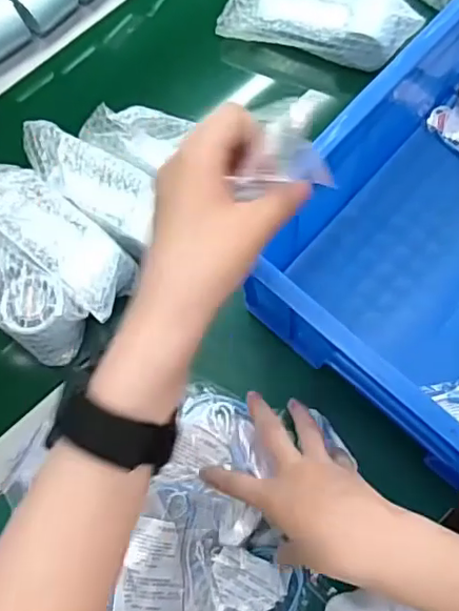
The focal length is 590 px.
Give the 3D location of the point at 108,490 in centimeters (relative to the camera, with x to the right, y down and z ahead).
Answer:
(-5.6, 8.7, 27.9)

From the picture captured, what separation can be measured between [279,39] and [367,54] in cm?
9.7

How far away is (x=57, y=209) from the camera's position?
573 mm

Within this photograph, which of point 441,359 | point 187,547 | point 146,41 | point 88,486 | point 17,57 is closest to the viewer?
point 88,486

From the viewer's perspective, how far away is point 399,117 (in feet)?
2.01

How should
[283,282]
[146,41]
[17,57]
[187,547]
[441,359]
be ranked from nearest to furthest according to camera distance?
[283,282] < [187,547] < [441,359] < [17,57] < [146,41]

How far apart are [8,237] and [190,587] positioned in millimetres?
353

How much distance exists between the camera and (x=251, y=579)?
48.9 centimetres

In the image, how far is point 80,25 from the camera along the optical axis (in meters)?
0.71

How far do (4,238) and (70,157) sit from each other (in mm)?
100

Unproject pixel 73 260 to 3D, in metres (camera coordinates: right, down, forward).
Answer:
(-0.144, -0.041, 0.556)

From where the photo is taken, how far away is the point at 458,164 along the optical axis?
0.60 meters

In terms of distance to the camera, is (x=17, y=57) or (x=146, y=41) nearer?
(x=17, y=57)

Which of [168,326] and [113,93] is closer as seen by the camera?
[168,326]

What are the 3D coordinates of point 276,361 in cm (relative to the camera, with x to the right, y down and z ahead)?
(4.7, 5.6, 57.7)

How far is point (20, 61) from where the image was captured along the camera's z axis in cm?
70.2

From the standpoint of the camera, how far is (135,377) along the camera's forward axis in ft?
0.89

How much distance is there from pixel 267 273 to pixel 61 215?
235 mm

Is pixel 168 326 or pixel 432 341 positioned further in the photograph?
pixel 432 341

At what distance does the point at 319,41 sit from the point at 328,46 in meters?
0.01

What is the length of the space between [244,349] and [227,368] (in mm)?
25

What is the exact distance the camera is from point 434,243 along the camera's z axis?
1.889 ft

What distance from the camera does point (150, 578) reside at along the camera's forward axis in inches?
19.09
